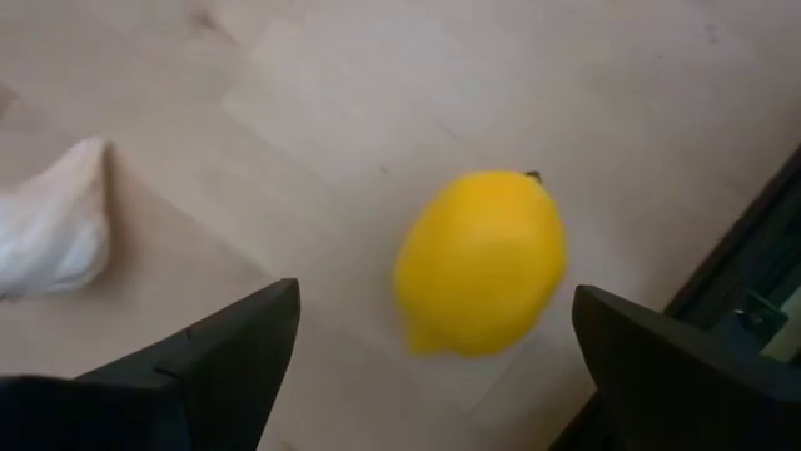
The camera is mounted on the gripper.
- the lemon width estimate (centimeters): 5.8
